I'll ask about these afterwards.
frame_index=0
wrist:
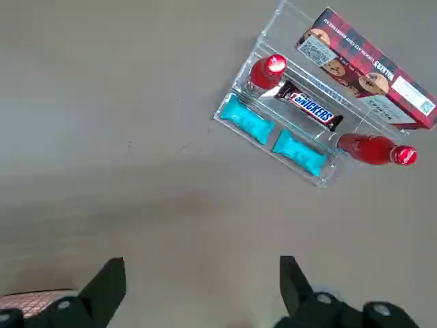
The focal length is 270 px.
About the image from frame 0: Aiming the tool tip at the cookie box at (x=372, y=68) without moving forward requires 23.1 centimetres to the right and 16.8 centimetres up.
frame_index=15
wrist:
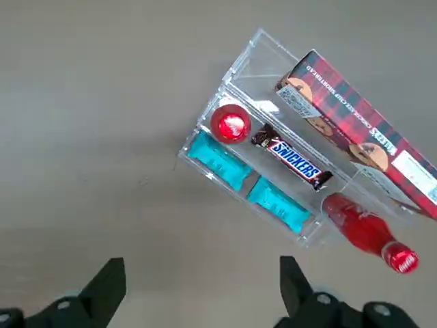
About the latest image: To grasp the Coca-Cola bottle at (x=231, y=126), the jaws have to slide right.
